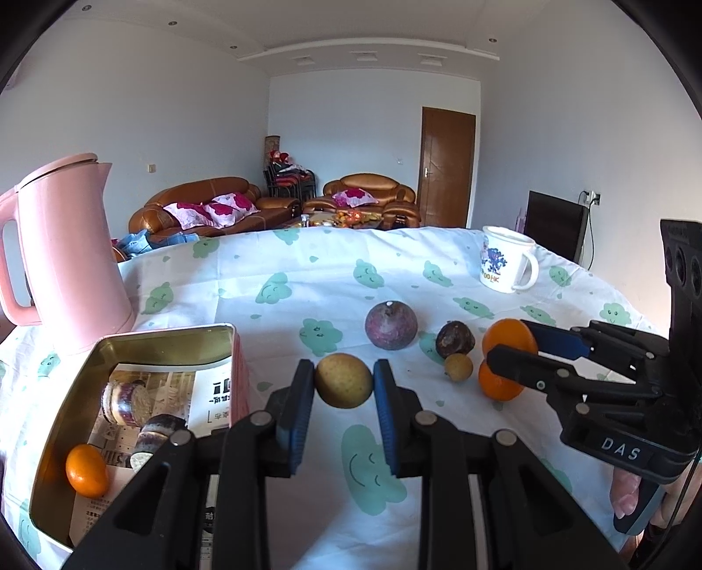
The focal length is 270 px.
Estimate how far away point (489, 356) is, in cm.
13.6
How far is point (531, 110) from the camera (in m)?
1.695
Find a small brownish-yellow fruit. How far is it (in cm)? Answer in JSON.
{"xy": [342, 376], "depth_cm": 11.1}
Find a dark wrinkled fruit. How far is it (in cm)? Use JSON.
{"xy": [454, 337], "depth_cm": 24.5}
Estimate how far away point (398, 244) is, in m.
0.458
